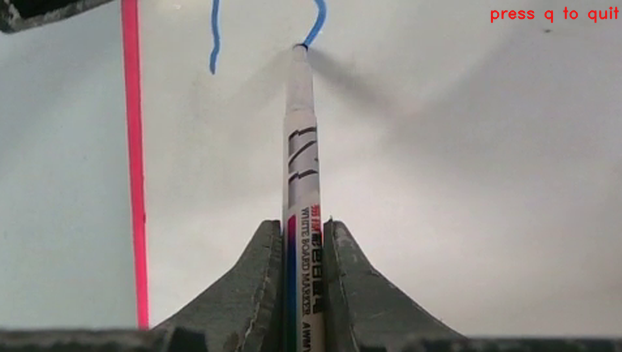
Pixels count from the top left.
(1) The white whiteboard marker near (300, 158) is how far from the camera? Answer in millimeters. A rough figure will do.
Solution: ~147 mm
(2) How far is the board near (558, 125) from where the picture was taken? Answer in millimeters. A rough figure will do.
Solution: ~189 mm
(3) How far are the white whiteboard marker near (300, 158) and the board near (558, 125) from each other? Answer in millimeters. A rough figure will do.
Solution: ~97 mm
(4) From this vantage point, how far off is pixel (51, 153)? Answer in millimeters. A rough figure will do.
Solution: ~385 mm
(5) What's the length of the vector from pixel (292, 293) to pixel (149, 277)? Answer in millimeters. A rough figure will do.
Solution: ~174 mm
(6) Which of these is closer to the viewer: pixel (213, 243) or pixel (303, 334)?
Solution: pixel (303, 334)
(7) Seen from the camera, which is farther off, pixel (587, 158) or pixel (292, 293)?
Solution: pixel (587, 158)
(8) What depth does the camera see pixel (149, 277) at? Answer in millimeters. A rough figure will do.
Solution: ~268 mm
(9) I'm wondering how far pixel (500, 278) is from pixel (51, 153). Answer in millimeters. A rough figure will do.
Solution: ~304 mm
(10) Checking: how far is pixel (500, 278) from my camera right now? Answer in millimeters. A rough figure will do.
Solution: ~235 mm
